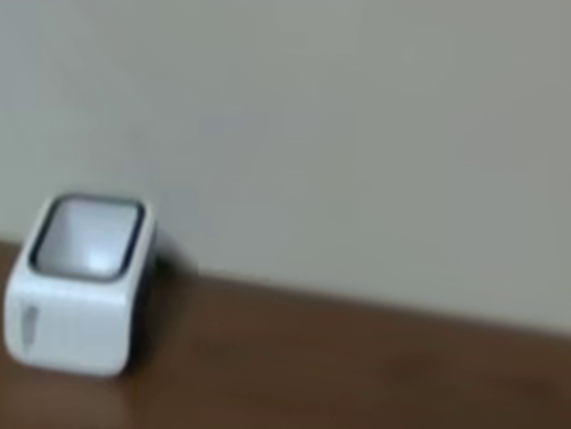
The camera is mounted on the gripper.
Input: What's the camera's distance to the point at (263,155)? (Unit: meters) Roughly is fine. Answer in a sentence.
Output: The range from the camera to the point at (263,155) is 0.62 m.
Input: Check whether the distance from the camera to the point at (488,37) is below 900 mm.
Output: yes
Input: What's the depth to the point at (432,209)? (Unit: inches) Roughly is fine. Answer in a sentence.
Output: The distance from the camera to the point at (432,209) is 24 in.
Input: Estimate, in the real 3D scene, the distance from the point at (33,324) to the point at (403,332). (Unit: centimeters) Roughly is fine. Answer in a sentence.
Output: The segment joining the point at (33,324) and the point at (403,332) has a length of 28 cm.
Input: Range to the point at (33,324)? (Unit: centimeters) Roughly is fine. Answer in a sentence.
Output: From where the picture was taken, the point at (33,324) is about 52 cm away.
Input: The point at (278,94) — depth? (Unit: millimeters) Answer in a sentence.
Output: Measured from the camera, the point at (278,94) is 602 mm away.
